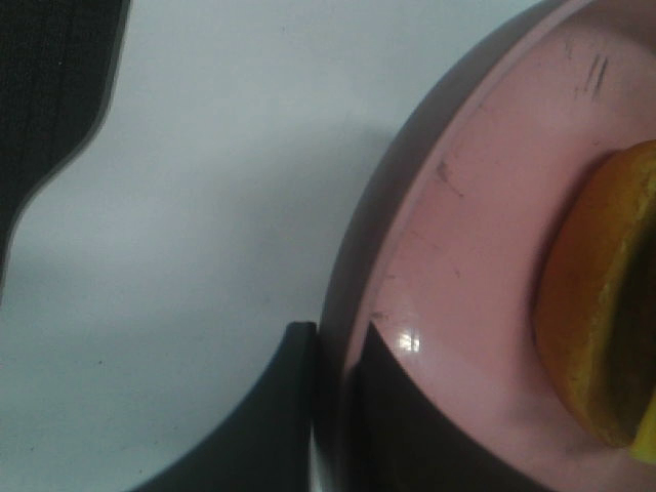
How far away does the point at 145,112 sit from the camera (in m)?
0.212

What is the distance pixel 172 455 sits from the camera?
0.794ft

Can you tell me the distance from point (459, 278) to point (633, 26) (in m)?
0.082

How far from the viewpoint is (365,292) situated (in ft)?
0.318

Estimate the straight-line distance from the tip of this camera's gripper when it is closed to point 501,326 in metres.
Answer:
0.060

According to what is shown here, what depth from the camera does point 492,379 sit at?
15.1 cm

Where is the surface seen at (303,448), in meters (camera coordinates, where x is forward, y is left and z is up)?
(0.072, 0.003, -0.031)

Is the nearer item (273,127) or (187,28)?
(187,28)

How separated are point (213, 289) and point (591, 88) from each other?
0.564 feet

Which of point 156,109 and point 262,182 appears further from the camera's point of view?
point 262,182

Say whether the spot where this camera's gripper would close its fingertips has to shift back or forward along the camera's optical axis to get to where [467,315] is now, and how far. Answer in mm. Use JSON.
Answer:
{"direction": "forward", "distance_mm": 24}

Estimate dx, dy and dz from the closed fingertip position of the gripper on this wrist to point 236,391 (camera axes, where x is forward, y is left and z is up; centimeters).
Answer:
(13.6, 4.6, -5.1)

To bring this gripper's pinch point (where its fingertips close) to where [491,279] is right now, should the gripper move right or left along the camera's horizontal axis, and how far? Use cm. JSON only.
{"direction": "right", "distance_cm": 4.6}

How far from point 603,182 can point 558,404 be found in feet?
0.233

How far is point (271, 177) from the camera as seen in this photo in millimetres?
247

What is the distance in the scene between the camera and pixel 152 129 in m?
0.214

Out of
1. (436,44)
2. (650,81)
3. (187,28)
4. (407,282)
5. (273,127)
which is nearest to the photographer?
(407,282)

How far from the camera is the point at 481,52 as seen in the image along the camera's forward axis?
0.342 ft

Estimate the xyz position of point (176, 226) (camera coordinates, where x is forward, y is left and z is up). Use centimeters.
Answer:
(22.3, 6.6, 0.0)

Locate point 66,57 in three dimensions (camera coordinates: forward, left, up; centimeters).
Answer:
(19.2, 9.7, 6.3)

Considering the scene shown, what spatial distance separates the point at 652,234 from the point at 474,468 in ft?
0.360

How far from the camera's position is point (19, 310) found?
19.4 centimetres

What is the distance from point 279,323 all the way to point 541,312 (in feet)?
0.467

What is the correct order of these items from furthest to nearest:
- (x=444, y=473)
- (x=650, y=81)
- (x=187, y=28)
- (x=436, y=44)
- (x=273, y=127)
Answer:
(x=436, y=44) > (x=273, y=127) > (x=187, y=28) > (x=650, y=81) > (x=444, y=473)

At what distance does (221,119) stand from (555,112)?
14.1 centimetres

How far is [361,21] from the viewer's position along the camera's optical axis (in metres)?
0.260

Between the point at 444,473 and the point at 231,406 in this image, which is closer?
the point at 444,473
